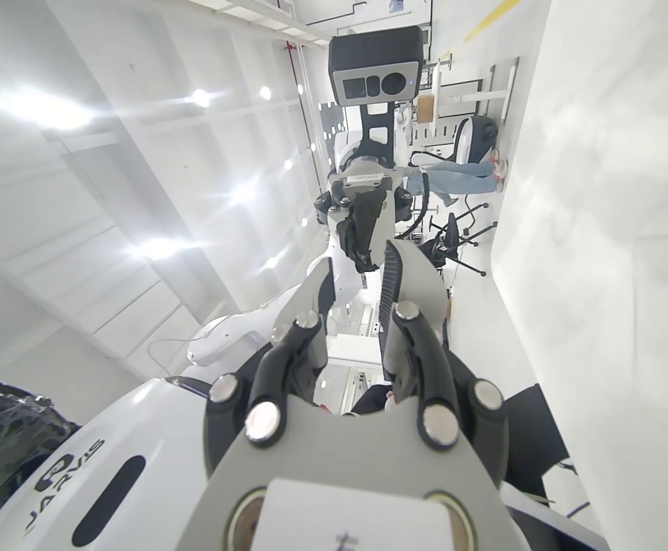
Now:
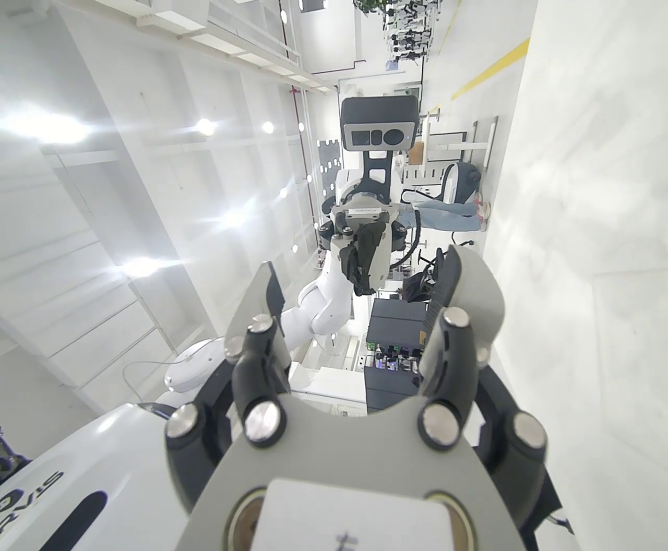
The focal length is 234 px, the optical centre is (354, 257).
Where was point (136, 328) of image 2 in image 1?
[165, 305]
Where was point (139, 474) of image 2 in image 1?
[173, 438]
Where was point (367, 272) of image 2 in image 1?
[368, 247]
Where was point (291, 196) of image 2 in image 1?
[296, 167]
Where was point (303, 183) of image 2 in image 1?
[307, 152]
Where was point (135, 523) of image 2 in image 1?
[173, 481]
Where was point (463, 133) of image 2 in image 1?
[479, 81]
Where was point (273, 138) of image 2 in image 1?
[272, 104]
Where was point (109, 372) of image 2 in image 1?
[146, 344]
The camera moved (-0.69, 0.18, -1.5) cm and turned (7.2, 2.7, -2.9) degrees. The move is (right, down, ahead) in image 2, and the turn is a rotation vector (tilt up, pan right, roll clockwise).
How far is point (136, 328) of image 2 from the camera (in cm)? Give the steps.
Match in image 1: (165, 305)
Lens distortion: small
With the camera's turn undone = (165, 305) rotated by (-7.2, -2.7, 2.9) degrees = (136, 329)
Disparity in y = 329 - 328 = 1 px, too small to triangulate
Depth by eye: about 380.2 cm
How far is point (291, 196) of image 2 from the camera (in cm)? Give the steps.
Match in image 1: (296, 167)
Lens distortion: small
With the camera's turn undone = (296, 167) rotated by (-7.2, -2.7, 2.9) degrees = (291, 196)
Disparity in x = 291 - 291 = 0 px, too small to triangulate
Depth by eye: about 585.7 cm
